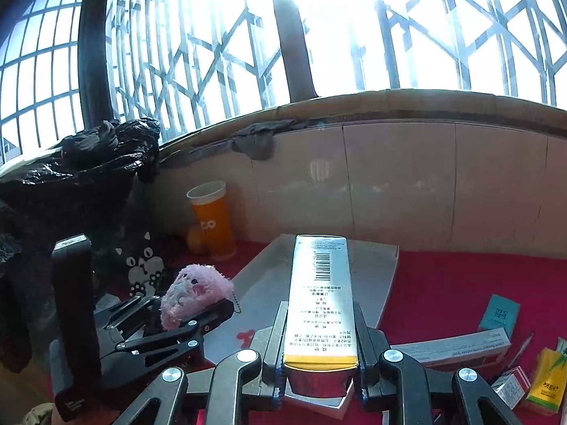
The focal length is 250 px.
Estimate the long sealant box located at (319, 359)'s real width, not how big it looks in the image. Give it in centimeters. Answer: Something like 2.3 centimeters.
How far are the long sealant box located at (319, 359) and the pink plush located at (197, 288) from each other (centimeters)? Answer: Estimated: 15.6 centimeters.
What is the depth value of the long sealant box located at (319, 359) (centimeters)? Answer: About 7.3 centimeters from the camera.
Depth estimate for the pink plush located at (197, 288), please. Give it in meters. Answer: 0.192 meters, roughly.
